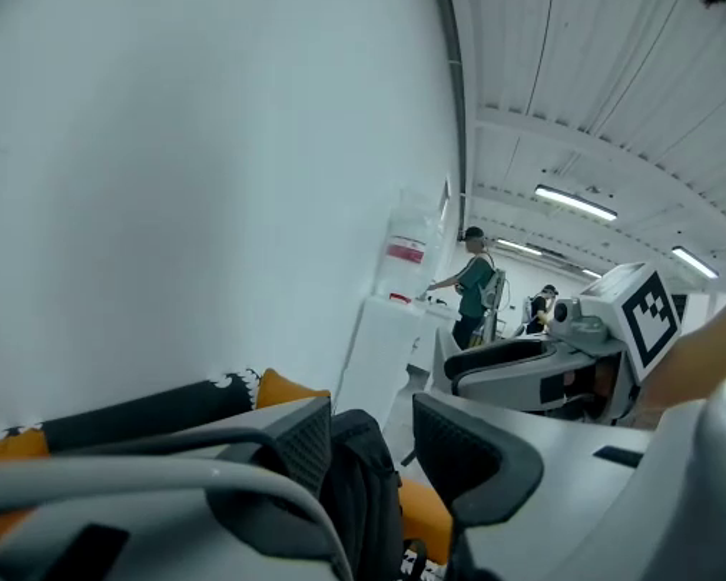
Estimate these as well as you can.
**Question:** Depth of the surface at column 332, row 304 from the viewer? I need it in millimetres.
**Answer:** 831

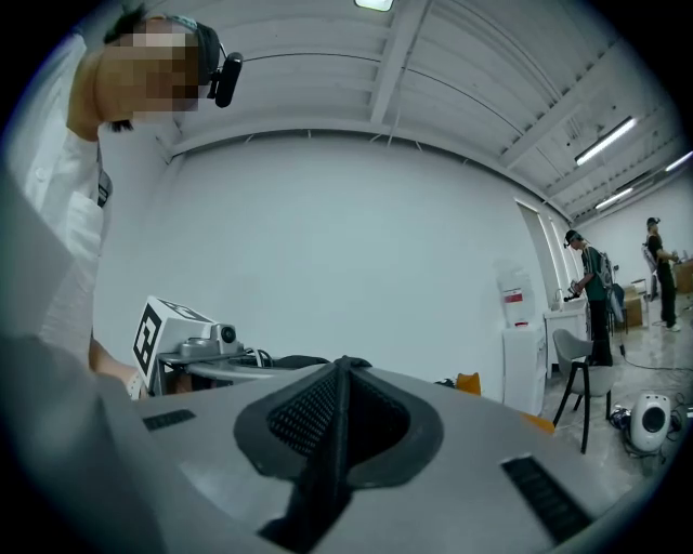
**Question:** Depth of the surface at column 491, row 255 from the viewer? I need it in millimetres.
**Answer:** 1159

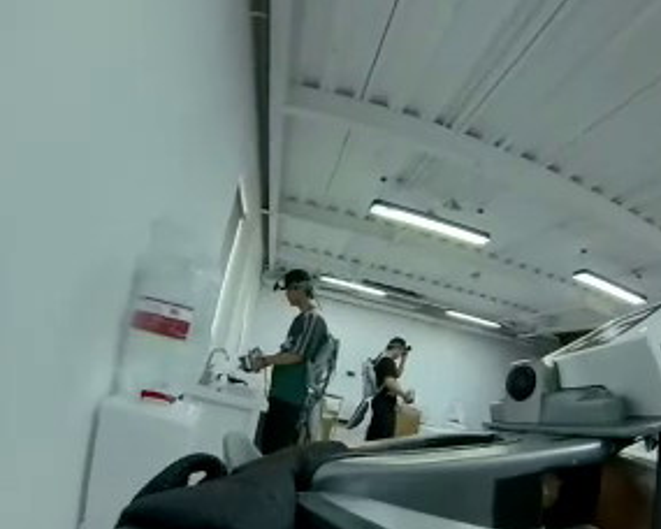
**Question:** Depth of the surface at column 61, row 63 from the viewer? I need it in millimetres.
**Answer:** 485

